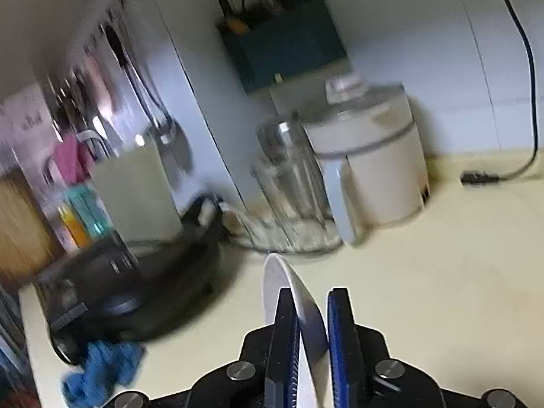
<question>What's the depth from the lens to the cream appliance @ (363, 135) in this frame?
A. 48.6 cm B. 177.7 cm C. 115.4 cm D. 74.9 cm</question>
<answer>A</answer>
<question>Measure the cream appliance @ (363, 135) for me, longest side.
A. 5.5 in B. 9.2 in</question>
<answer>B</answer>
